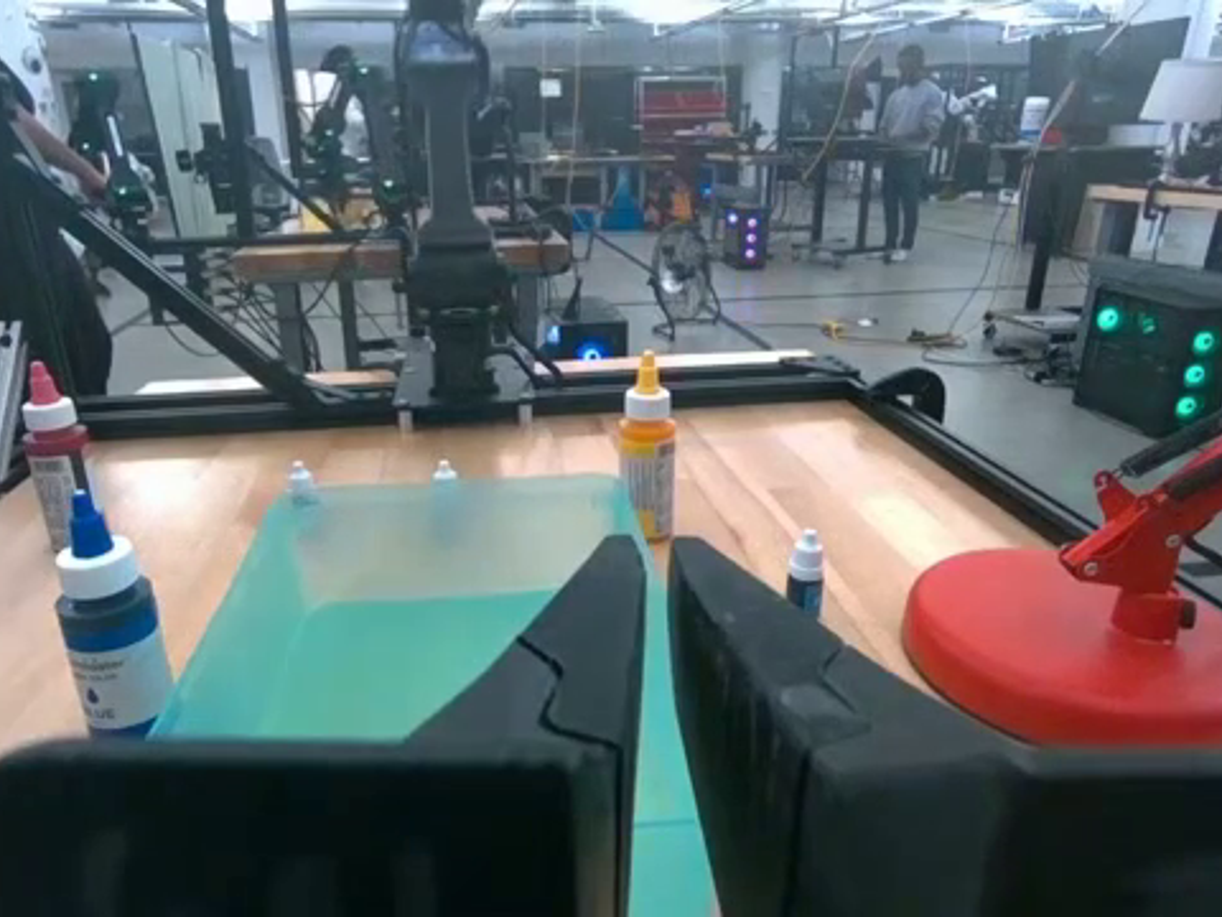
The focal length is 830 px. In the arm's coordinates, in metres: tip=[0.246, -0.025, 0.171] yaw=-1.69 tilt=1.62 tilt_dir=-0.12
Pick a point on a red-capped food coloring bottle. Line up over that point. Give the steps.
Red-capped food coloring bottle: pixel (54, 441)
Going straight down, the gripper lands: below the image
Error right in the image ~ -0.246 m
Error up in the image ~ 0.257 m
Image right, in the arm's axes = (cos(yaw), sin(yaw)) = (cos(-1.69), sin(-1.69)) = (-0.119, -0.993)
Image up, in the arm's axes = (-sin(yaw), cos(yaw)) = (0.993, -0.119)
Move = error right * image right + error up * image up = -0.246 * (-0.119, -0.993) + 0.257 * (0.993, -0.119) = (0.284, 0.214) m
Target = tip + move = (0.246, -0.025) + (0.284, 0.214) = (0.530, 0.189) m
Distance to move = sqrt(0.284**2 + 0.214**2) = 0.356 m
Already lined up (within 0.02 m)? 0.356 >= 0.02, so no
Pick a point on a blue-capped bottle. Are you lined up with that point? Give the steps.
Blue-capped bottle: pixel (105, 607)
Going straight down, the gripper lands: below the image
Error right in the image ~ -0.170 m
Error up in the image ~ 0.150 m
Image right, in the arm's axes = (cos(yaw), sin(yaw)) = (cos(-1.69), sin(-1.69)) = (-0.119, -0.993)
Image up, in the arm's axes = (-sin(yaw), cos(yaw)) = (0.993, -0.119)
Move = error right * image right + error up * image up = -0.170 * (-0.119, -0.993) + 0.150 * (0.993, -0.119) = (0.169, 0.151) m
Target = tip + move = (0.246, -0.025) + (0.169, 0.151) = (0.415, 0.126) m
Distance to move = sqrt(0.169**2 + 0.151**2) = 0.227 m
Lined up (within 0.02 m)? 0.227 >= 0.02, so no
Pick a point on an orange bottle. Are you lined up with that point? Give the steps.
Orange bottle: pixel (642, 429)
Going straight down, the gripper lands: below the image
Error right in the image ~ 0.030 m
Error up in the image ~ 0.387 m
Image right, in the arm's axes = (cos(yaw), sin(yaw)) = (cos(-1.69), sin(-1.69)) = (-0.119, -0.993)
Image up, in the arm's axes = (-sin(yaw), cos(yaw)) = (0.993, -0.119)
Move = error right * image right + error up * image up = 0.030 * (-0.119, -0.993) + 0.387 * (0.993, -0.119) = (0.381, -0.076) m
Target = tip + move = (0.246, -0.025) + (0.381, -0.076) = (0.627, -0.101) m
Distance to move = sqrt(0.381**2 + (-0.076)**2) = 0.389 m
Lined up (within 0.02 m)? 0.389 >= 0.02, so no
